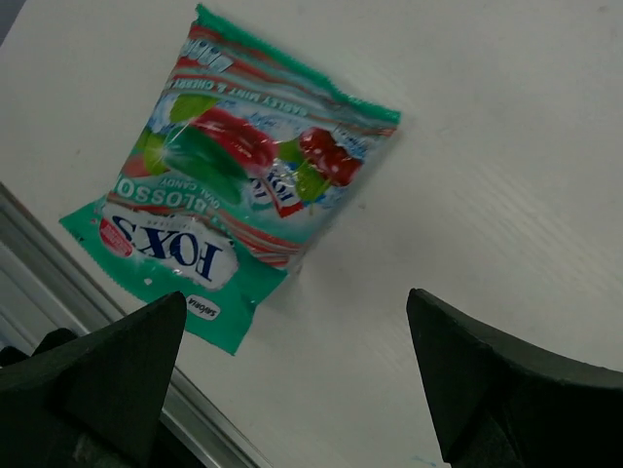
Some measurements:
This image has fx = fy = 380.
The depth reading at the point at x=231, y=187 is 0.20 metres.
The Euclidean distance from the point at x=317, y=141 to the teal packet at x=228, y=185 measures 0.05 metres.
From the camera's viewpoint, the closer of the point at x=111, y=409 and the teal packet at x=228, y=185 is the point at x=111, y=409.
